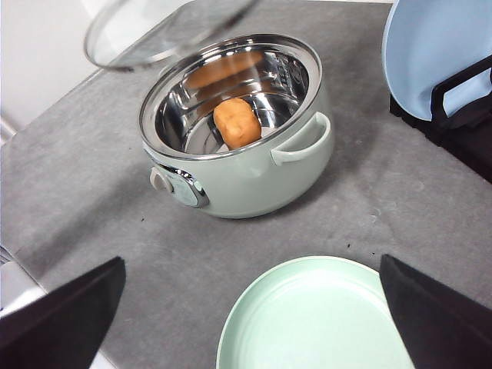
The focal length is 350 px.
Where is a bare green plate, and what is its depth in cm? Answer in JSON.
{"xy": [315, 318], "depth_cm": 36.1}
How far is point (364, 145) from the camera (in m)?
0.497
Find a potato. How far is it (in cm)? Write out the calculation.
Pixel: (237, 122)
Edge pixels: (219, 131), (254, 113)
Size in pixels = √((254 − 219)² + (131 − 113)²) = 39 px
Physical size ≈ 5.3 cm
Depth = focal length × physical size / size in pixels = 350 × 5.3 / 39 = 47.6 cm
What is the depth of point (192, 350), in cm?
38.2
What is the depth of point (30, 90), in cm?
142.6
